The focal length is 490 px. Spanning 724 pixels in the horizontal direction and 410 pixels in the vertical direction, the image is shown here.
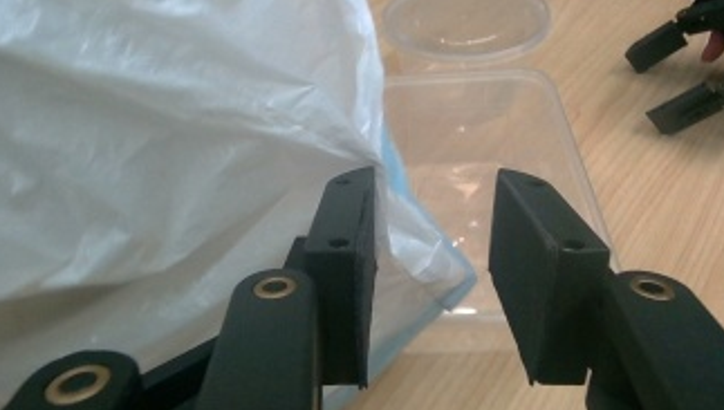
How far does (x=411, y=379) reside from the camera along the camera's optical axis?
0.241 m

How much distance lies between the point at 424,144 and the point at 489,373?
0.535 feet

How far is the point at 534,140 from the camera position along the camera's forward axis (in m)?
0.299

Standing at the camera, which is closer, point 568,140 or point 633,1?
point 568,140

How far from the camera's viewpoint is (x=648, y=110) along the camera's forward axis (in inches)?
12.70

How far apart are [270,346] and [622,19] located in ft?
1.609

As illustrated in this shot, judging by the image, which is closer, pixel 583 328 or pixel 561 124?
pixel 583 328

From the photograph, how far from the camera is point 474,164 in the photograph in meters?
0.336

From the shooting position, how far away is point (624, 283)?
0.070 meters

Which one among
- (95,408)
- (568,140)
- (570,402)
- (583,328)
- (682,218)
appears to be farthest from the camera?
(682,218)

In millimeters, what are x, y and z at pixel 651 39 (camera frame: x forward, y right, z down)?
(357, 222, -127)

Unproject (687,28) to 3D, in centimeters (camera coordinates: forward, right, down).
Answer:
(34.6, 24.4, -13.3)

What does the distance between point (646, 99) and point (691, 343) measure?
362 mm

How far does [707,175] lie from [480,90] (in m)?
0.157

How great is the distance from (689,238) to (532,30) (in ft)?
0.576

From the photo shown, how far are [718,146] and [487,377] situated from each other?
9.19 inches

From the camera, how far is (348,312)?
7.8cm

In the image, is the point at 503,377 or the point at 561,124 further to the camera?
the point at 561,124

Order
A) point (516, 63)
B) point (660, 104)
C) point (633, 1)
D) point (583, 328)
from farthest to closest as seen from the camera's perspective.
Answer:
point (633, 1) → point (516, 63) → point (660, 104) → point (583, 328)

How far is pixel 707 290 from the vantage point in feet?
0.821

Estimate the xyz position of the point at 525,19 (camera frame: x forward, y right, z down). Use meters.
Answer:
(0.353, 0.122, -0.139)

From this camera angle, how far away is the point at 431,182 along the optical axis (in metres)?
0.329

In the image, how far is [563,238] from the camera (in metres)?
0.076
